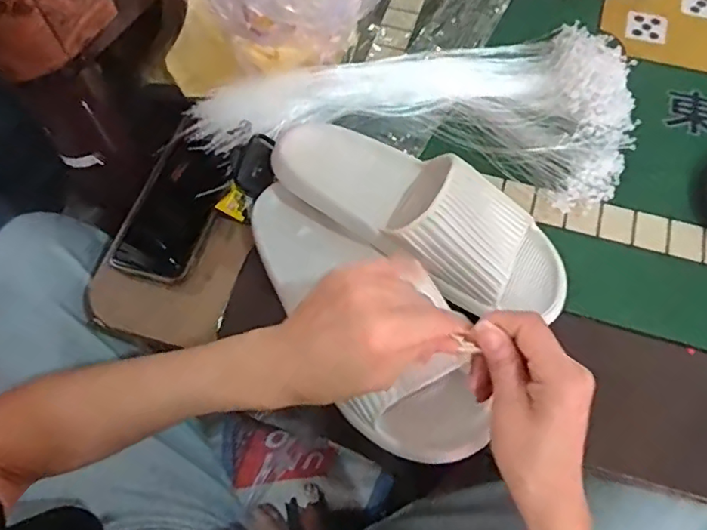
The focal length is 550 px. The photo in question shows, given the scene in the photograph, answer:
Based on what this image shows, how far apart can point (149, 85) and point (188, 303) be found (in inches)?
9.56

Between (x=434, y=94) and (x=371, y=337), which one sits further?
(x=434, y=94)

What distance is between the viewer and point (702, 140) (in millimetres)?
563

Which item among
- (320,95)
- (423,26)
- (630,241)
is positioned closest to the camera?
(630,241)

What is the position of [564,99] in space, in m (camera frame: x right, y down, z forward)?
(0.212, -0.167, 0.557)

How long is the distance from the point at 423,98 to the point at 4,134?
1.593 feet

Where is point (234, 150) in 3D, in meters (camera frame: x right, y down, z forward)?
(-0.114, -0.109, 0.529)

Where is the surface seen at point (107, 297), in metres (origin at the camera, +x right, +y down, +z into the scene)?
(-0.223, 0.030, 0.502)

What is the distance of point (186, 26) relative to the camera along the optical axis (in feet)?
1.668

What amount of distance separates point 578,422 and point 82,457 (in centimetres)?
31.6

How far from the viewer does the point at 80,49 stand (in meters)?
0.431

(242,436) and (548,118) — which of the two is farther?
(242,436)

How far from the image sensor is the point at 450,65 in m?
0.606

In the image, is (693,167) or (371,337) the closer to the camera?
(371,337)

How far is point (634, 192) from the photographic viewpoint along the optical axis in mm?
530

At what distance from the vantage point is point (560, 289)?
47.1 cm

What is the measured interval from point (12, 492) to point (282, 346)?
0.760 feet

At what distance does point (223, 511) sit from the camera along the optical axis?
22.22 inches

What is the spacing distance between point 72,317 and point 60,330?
0.017 m

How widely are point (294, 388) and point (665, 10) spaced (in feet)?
2.086

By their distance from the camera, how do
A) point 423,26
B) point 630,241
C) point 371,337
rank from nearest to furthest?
point 371,337 < point 630,241 < point 423,26

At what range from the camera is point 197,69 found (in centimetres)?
56.5

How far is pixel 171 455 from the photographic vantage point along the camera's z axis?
554mm
